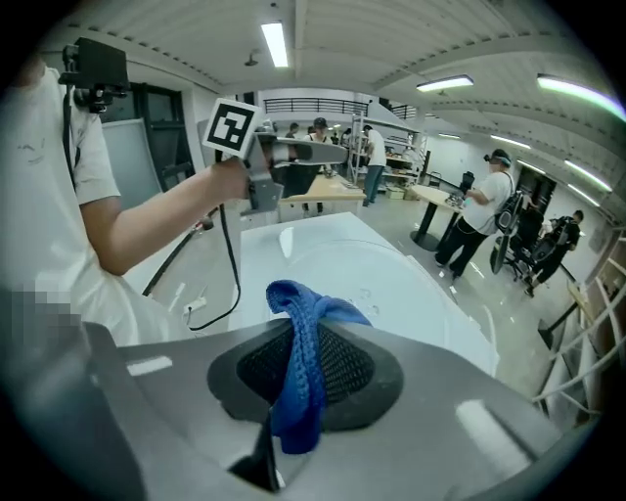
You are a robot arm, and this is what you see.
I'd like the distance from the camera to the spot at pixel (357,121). Close to 284 cm.
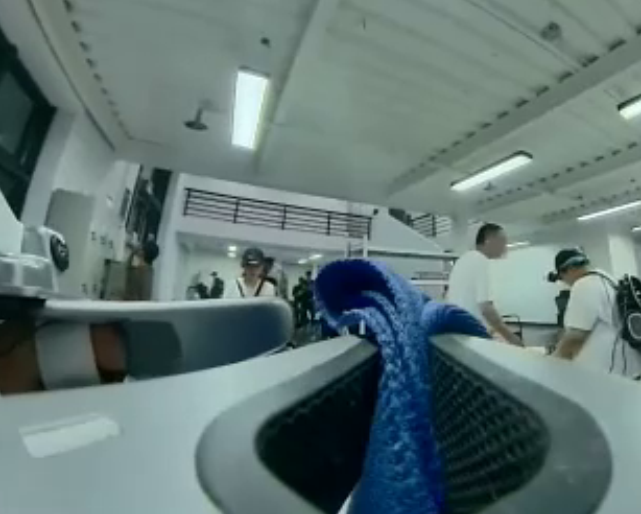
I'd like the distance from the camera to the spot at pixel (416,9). Close to 138 cm.
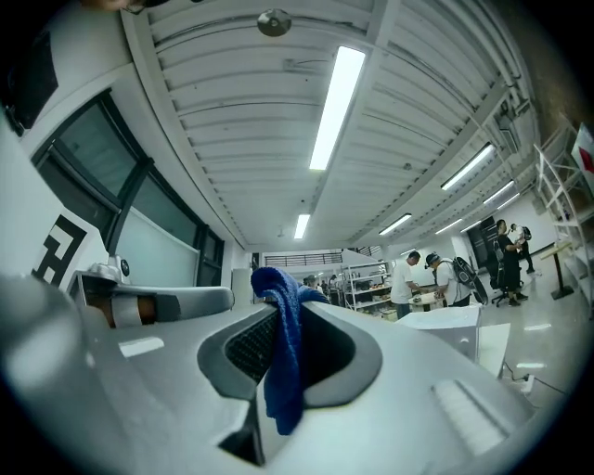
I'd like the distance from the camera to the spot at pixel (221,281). Close to 293 cm.
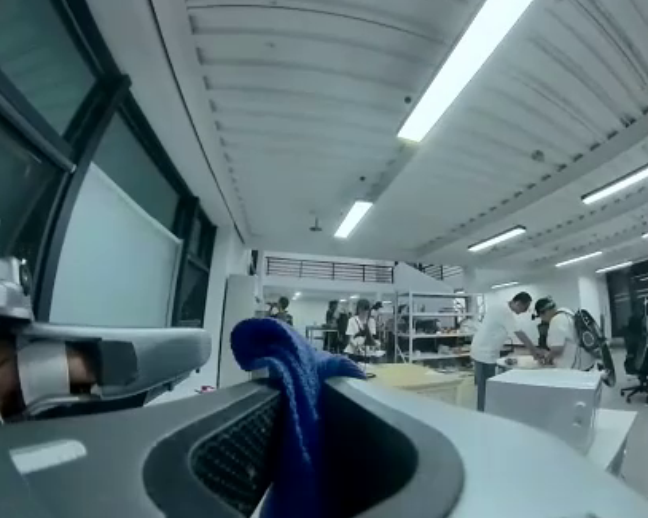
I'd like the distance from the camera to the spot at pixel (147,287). Close to 183 cm.
